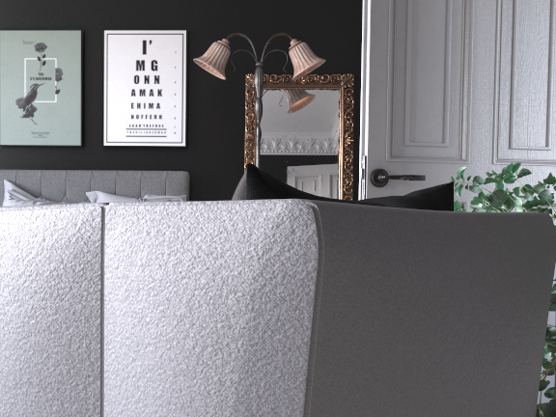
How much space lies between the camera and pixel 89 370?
4.05 feet

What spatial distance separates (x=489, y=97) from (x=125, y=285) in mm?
2896

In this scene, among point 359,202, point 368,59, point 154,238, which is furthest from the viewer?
point 368,59

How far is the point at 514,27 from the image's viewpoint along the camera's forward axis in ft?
12.6

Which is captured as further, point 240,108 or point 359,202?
point 240,108

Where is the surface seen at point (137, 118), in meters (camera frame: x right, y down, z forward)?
(-1.29, -0.83, 7.89)

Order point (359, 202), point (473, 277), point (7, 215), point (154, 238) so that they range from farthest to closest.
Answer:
1. point (359, 202)
2. point (7, 215)
3. point (473, 277)
4. point (154, 238)

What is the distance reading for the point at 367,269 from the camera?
1.07m

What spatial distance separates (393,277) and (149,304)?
33cm

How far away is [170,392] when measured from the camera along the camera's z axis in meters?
1.12

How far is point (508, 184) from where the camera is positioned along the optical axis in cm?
381

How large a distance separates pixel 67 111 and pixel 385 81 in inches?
191

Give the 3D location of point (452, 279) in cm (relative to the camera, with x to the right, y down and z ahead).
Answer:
(25, 10, 123)

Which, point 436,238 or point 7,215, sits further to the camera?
point 7,215

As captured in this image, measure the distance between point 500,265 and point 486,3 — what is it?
2.68 m

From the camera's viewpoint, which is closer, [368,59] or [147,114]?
[368,59]

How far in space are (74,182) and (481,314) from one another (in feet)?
22.3

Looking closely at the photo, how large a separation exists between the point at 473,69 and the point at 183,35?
15.1ft

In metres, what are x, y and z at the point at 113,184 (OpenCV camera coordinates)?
(-1.50, -0.22, 7.75)

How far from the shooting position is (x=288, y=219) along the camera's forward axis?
1.03 m

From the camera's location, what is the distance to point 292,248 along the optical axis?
1026mm

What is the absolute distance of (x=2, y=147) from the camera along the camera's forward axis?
311 inches

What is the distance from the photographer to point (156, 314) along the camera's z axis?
114 cm
